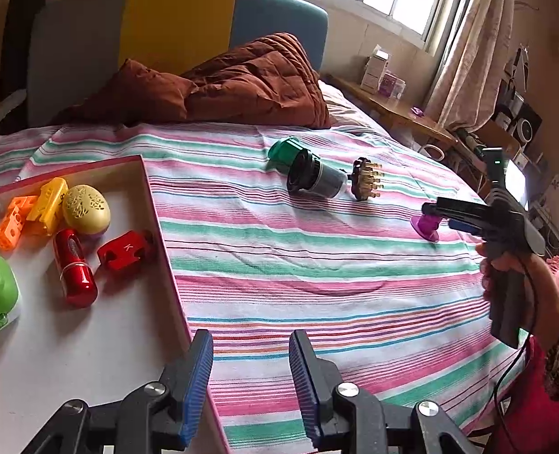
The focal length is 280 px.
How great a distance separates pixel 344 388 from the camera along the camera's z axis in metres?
0.072

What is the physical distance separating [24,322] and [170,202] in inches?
7.18

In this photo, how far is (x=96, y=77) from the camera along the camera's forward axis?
702 millimetres

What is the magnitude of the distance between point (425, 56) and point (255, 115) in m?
1.579

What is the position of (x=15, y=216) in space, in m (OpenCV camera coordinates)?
(-0.250, -0.021, 0.174)

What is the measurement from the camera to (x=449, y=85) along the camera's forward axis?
4.281 feet

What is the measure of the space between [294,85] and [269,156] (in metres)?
0.260

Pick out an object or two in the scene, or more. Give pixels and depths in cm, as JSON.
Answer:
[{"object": "red capsule", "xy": [75, 273], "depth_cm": 15.2}, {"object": "red block", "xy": [126, 251], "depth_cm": 18.8}, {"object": "yellow egg", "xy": [86, 209], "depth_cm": 19.2}, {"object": "brown quilt", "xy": [221, 83], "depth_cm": 45.5}, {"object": "pink-rimmed white tray", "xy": [129, 338], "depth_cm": 15.4}]

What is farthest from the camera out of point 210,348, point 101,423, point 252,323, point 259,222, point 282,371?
point 259,222

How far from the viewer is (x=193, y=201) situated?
11.08 inches

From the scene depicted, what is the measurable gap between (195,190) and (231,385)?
212 mm

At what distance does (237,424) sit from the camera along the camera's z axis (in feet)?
0.438

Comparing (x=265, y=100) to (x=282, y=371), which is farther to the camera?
(x=265, y=100)

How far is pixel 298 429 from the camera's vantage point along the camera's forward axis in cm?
14.0

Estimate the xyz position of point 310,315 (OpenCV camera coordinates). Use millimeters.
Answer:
(26, 71, 215)

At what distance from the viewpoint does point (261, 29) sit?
2.661 ft

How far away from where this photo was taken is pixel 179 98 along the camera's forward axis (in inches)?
15.87

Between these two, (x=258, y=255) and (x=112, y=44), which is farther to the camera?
(x=112, y=44)
